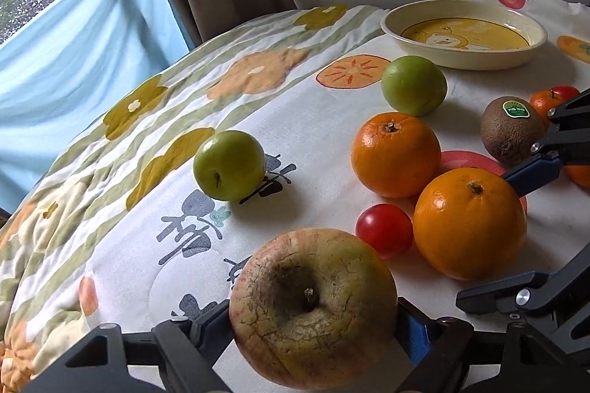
Input: When the cherry tomato at (384, 226) and the kiwi are slid together sideways, which edge of the kiwi makes contact, left or right?
Output: Left.
Input: Which way do you tap the kiwi, right or left in this view, to open the gap between it and the cherry tomato at (384, 226)?
Output: Right.
